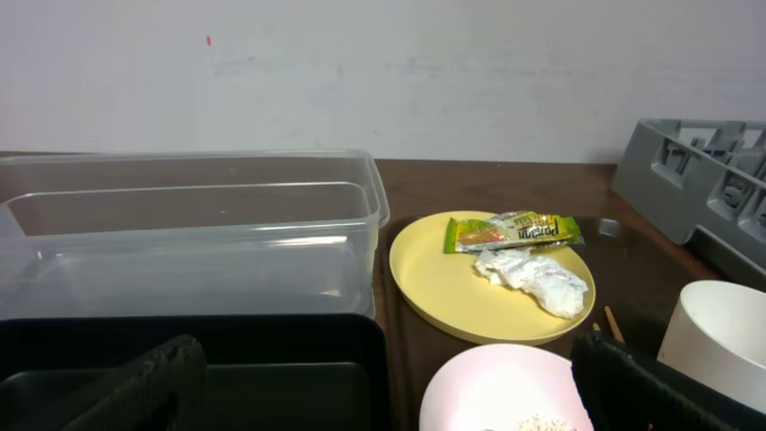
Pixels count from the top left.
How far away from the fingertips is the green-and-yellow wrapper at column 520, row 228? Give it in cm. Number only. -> 34.2
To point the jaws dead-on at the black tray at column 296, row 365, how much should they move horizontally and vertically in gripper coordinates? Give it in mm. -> 64 to the left, 148 down
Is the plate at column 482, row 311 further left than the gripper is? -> No.
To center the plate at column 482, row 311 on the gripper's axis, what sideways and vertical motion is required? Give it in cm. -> 8.3 to the right, 14.8 down
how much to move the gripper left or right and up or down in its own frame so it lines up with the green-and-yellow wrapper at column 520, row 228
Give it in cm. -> 14.0 to the right, 11.7 down
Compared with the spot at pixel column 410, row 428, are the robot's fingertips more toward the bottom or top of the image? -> Top.
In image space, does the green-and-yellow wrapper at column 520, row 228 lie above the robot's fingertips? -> Yes.
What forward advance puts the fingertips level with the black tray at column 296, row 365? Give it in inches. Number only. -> 5.2
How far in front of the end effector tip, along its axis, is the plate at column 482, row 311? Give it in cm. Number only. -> 19.2
